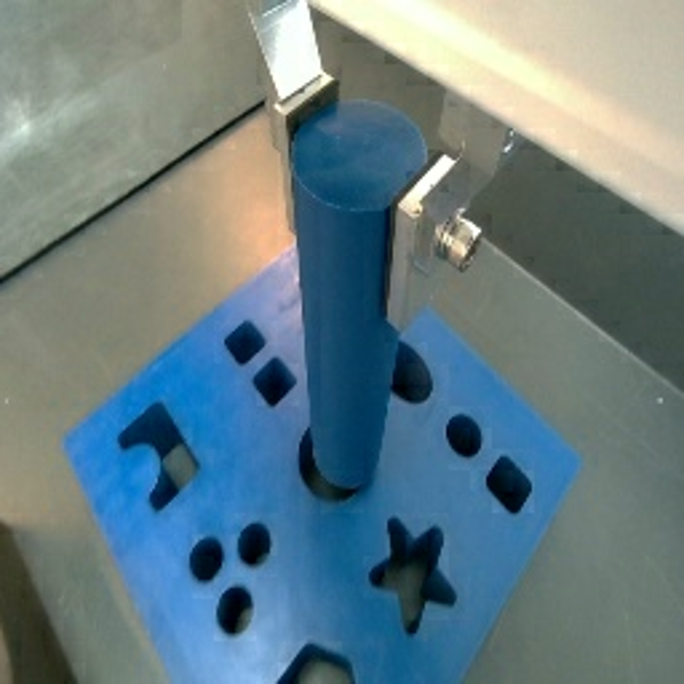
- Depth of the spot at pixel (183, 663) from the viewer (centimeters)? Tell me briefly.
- Depth: 20.1 cm.
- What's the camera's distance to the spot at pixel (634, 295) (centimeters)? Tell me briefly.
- The depth is 32.4 cm.
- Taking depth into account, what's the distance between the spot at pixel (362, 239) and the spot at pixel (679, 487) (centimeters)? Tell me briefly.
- It's about 32.1 cm.
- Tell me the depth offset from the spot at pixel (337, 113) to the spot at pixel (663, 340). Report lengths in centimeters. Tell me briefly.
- The spot at pixel (663, 340) is farther by 20.1 cm.
